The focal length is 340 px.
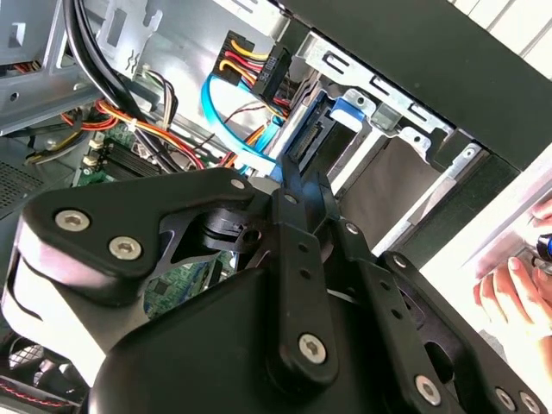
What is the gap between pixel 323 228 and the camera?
0.430 feet

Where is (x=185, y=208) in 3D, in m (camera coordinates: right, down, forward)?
(-0.024, 0.001, 0.092)

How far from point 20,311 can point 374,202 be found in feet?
0.828

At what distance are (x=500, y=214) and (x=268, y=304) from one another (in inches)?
14.83

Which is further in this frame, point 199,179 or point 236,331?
point 199,179

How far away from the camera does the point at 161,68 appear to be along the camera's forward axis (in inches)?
12.61

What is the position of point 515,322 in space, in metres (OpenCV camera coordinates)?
(0.259, 0.126, 0.365)

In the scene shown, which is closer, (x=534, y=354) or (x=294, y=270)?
(x=294, y=270)

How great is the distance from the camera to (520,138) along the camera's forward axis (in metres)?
0.154

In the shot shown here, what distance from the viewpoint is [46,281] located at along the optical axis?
0.221 feet

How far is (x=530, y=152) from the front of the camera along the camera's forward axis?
6.17 inches

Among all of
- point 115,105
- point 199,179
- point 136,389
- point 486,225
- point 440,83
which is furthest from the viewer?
point 486,225

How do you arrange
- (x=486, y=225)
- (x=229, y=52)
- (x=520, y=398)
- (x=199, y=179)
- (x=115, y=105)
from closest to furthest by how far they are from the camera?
(x=520, y=398), (x=199, y=179), (x=229, y=52), (x=115, y=105), (x=486, y=225)

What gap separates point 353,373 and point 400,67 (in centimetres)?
12.5

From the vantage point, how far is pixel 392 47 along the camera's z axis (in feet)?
0.464

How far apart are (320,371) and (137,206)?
56 millimetres

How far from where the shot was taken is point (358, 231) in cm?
12.8

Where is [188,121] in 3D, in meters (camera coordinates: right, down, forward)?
(-0.087, -0.085, 0.343)

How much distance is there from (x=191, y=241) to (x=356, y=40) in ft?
0.347

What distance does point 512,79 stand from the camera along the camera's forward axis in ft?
0.471

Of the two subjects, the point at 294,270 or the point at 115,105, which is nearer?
the point at 294,270

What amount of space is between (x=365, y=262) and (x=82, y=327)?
0.243 ft

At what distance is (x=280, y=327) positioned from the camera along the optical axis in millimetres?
66
